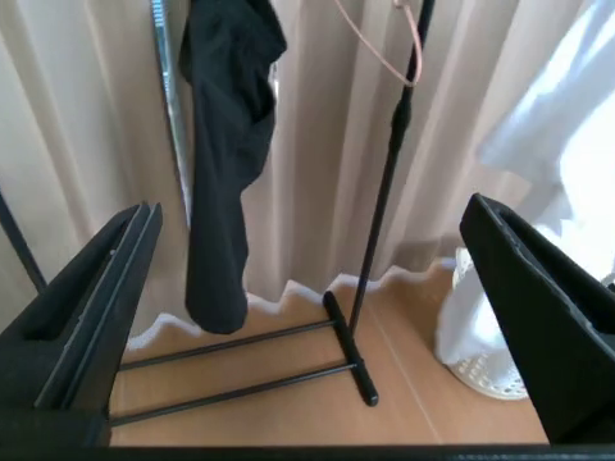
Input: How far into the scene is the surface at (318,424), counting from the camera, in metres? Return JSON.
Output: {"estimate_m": 1.157}
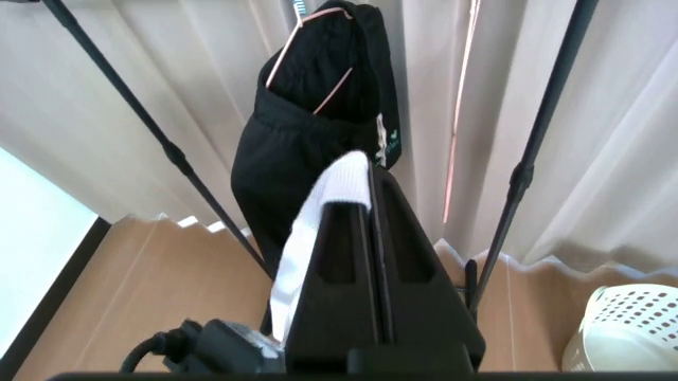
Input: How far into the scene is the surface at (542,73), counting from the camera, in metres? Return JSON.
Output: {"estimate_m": 0.622}
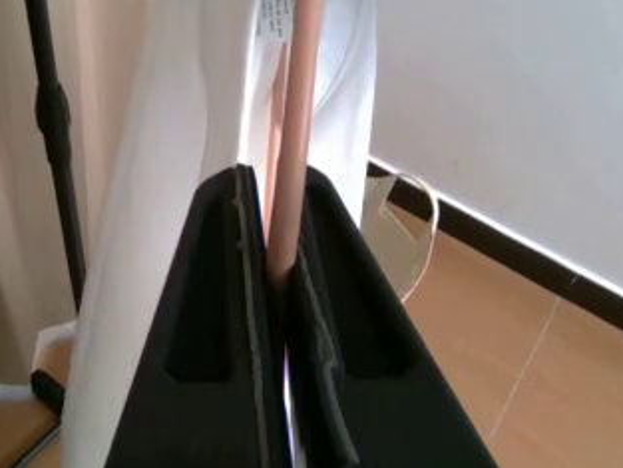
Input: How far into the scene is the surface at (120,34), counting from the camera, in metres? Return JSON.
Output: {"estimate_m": 0.960}
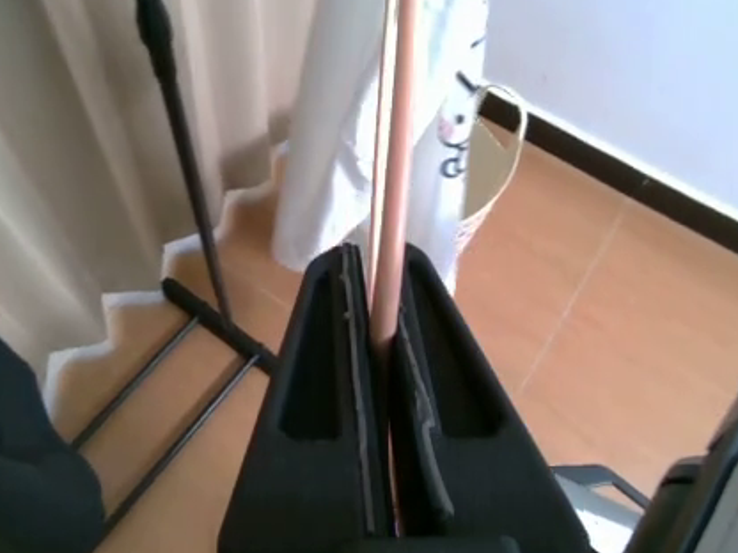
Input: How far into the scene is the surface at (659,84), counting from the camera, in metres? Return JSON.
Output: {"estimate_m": 1.318}
